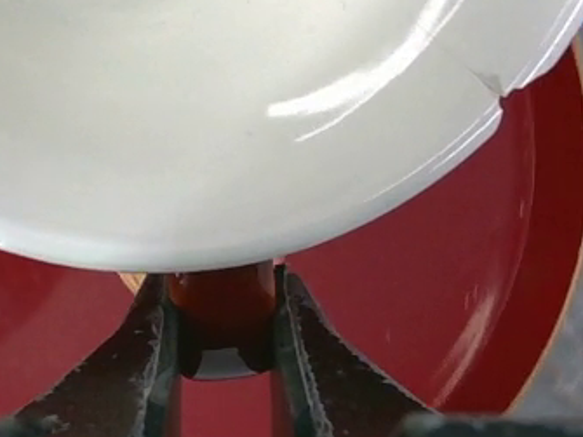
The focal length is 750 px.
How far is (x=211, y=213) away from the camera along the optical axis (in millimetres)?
106

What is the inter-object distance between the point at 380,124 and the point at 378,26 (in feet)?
0.06

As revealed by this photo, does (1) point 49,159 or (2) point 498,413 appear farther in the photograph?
(2) point 498,413

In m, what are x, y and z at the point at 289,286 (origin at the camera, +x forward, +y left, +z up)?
(0.132, 0.001, -0.012)

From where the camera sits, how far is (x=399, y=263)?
1.033 ft

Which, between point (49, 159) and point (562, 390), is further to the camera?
point (562, 390)

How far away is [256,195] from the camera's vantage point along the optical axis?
0.11 m

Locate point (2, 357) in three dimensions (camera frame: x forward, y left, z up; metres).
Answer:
(0.274, 0.108, -0.052)

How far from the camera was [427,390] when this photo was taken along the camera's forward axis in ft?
1.10

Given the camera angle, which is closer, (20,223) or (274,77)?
(20,223)

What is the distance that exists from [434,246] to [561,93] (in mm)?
78

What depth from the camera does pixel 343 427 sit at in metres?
0.08

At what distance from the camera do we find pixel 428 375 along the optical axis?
1.093 feet

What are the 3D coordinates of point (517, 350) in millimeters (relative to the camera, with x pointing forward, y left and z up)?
(320, -93, -55)

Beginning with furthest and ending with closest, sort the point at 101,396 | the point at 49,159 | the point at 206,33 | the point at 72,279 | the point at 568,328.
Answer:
the point at 568,328 > the point at 72,279 > the point at 206,33 > the point at 49,159 > the point at 101,396

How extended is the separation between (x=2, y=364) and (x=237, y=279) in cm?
18.6

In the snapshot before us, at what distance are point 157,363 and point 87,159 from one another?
0.106 feet

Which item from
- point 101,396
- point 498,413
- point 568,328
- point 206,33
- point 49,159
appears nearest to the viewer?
point 101,396

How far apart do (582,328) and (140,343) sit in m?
0.29

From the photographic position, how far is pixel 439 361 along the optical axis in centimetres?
33.3

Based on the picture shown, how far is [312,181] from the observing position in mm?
109

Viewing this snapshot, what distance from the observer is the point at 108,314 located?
28.2 cm

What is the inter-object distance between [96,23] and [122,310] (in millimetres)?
173
